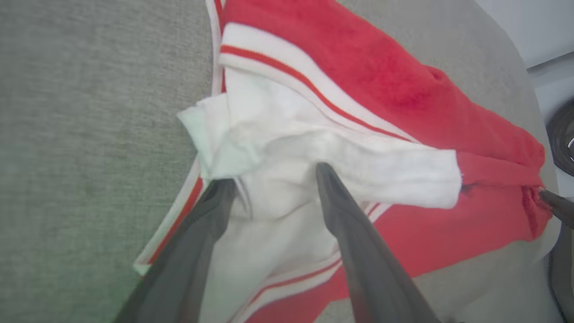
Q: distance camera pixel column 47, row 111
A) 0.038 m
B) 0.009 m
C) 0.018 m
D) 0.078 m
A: D
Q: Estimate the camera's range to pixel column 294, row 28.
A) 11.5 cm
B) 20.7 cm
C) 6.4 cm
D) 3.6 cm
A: A
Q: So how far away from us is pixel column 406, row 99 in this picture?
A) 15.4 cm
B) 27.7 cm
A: A
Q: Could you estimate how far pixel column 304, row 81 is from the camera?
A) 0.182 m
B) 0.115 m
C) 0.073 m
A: B
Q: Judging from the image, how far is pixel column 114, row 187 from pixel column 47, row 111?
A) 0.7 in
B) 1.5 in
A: B
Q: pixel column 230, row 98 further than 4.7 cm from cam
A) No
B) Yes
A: B
